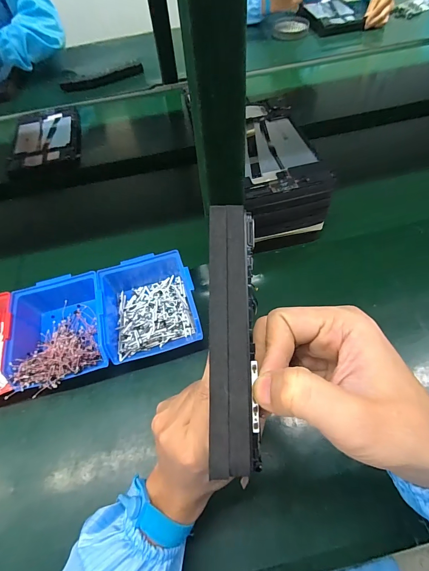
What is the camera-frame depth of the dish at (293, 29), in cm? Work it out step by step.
Edges: (272, 30), (309, 26)
Actual size across the view ≈ 11.9 cm
Apparent size = sqrt((309 - 272)^2 + (30 - 26)^2) = 37 px
Focal length ≈ 310 px
Distance from the camera = focal length * actual size / apparent size = 310 * 11.9 / 37 = 99.7 cm
